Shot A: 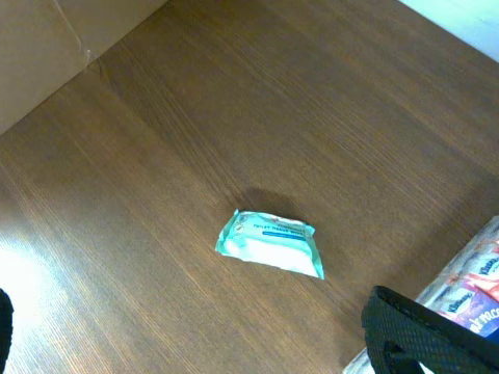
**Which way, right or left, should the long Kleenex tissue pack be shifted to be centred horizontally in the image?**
left

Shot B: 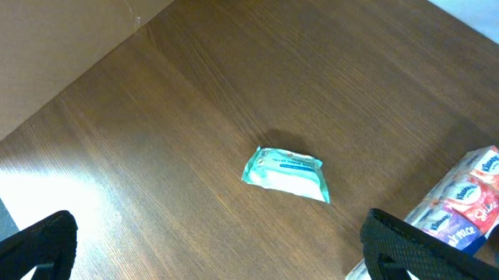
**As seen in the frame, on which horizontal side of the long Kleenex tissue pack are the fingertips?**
left

